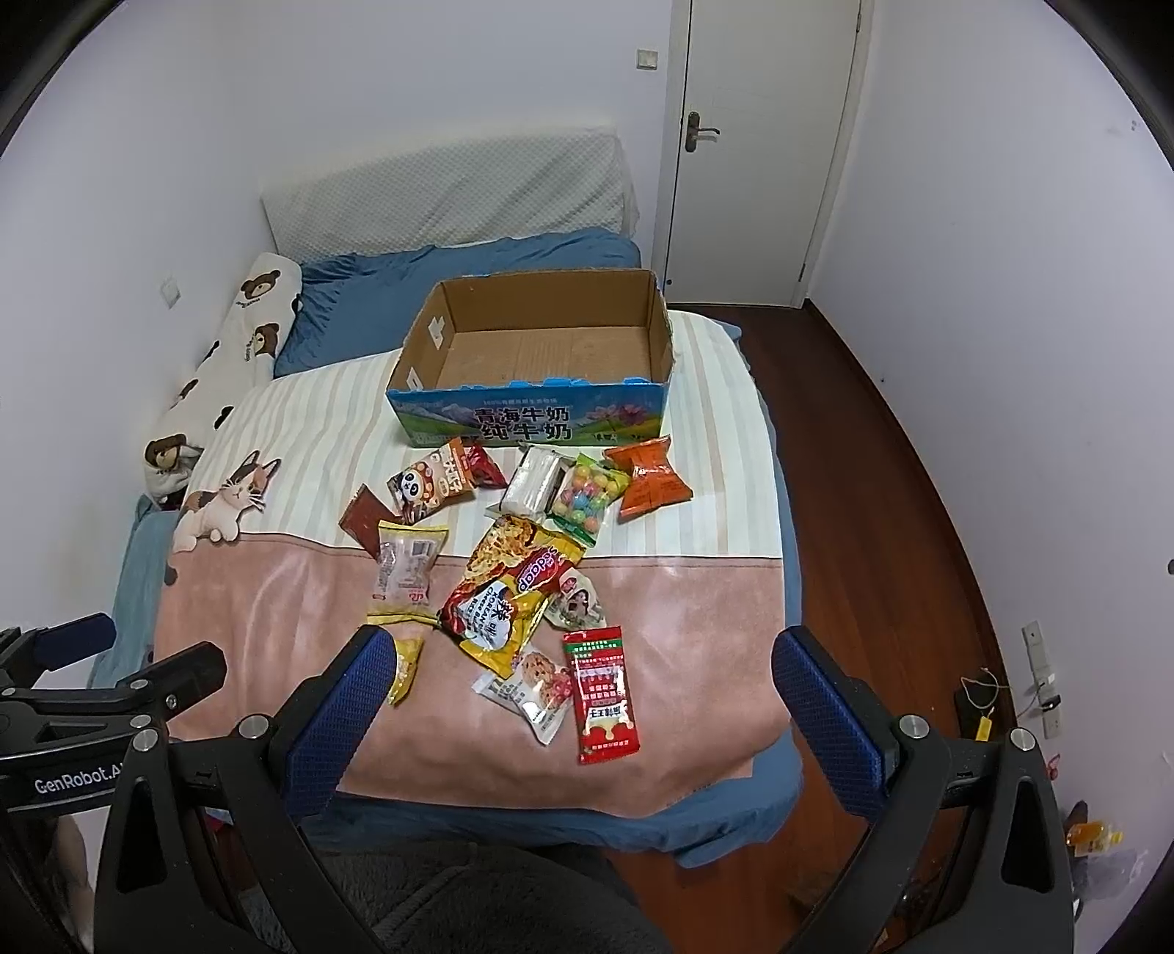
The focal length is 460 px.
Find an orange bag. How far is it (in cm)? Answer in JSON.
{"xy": [650, 489], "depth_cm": 51.8}
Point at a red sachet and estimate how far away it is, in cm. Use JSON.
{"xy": [604, 694], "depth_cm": 40.9}
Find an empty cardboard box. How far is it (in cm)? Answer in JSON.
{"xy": [529, 419], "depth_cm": 53.5}
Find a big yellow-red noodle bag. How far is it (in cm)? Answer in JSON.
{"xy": [511, 599], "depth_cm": 44.9}
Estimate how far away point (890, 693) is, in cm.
109.4
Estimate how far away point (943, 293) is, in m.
1.08
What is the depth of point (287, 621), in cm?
45.3
